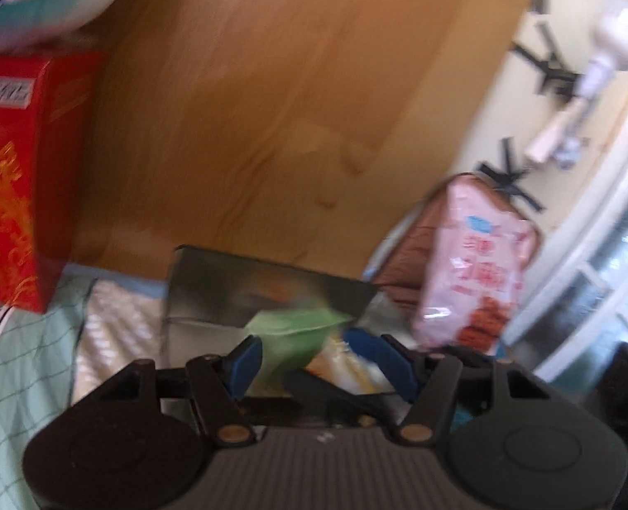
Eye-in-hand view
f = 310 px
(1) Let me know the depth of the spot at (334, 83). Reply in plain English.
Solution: The spot at (334, 83) sits about 23.2 cm away.
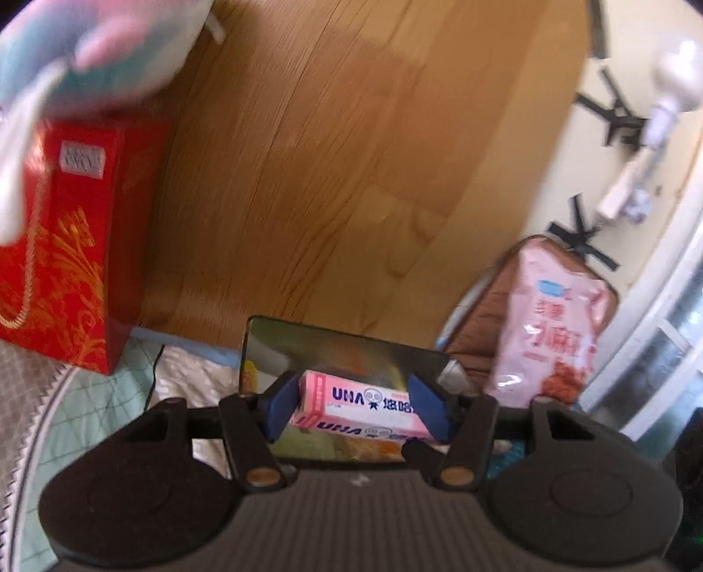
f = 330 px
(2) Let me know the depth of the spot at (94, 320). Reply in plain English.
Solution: The spot at (94, 320) sits about 17.9 cm away.
